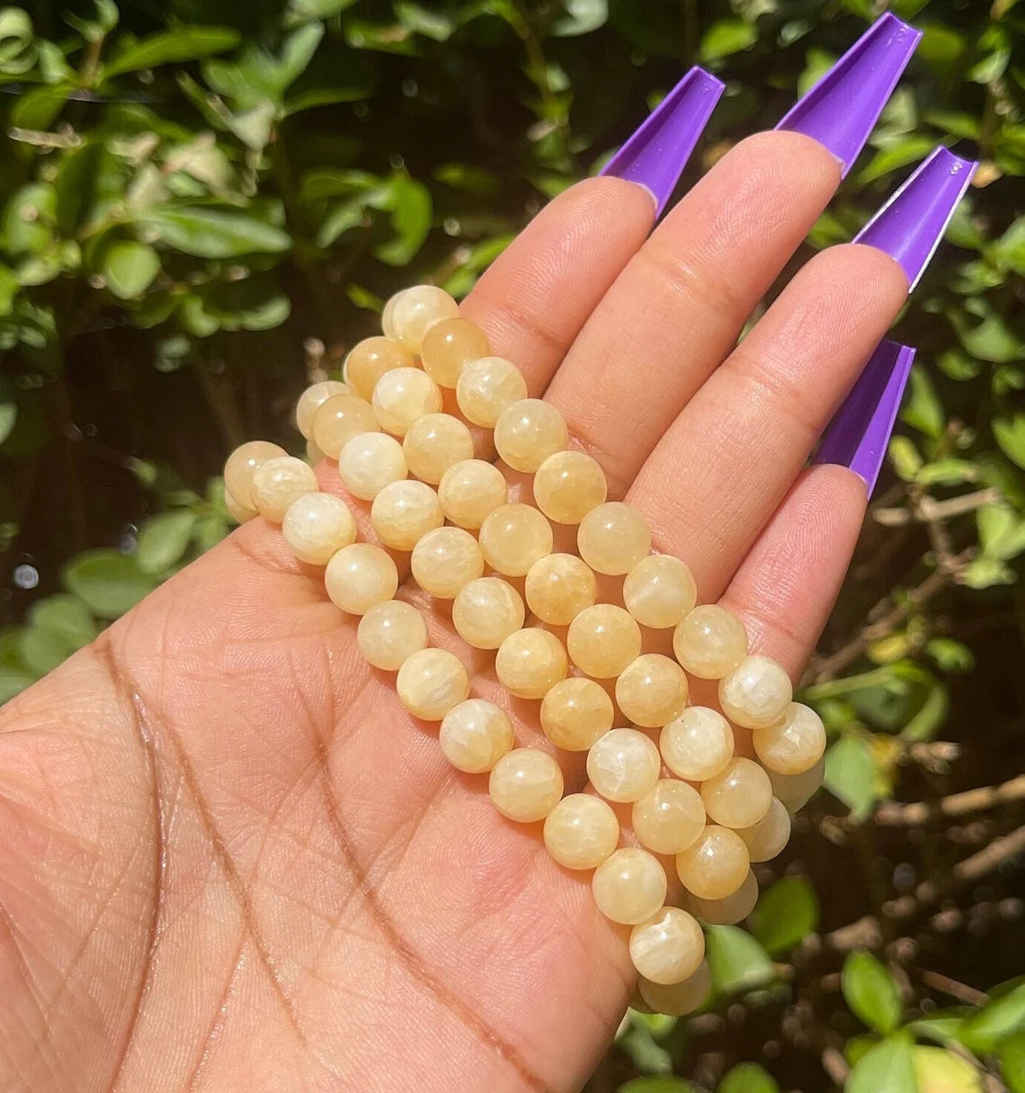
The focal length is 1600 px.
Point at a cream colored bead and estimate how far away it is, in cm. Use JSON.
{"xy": [581, 830], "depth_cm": 18.7}
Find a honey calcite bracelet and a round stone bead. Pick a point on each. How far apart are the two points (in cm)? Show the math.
Honey calcite bracelet: at (530, 657), depth ≈ 19.2 cm
Round stone bead: at (629, 885), depth ≈ 18.5 cm
Offset across the image ≈ 2.8 cm
Depth offset = 19.2 - 18.5 = 0.7 cm
Straight-line distance = sqrt(offset across the image^2 + depth offset^2) = sqrt(2.8^2 + 0.7^2) = 2.9 cm
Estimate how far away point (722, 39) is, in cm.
20.7
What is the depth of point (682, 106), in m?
0.207
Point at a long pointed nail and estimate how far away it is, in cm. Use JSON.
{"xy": [854, 91], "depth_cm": 20.2}
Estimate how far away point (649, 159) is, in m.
0.212
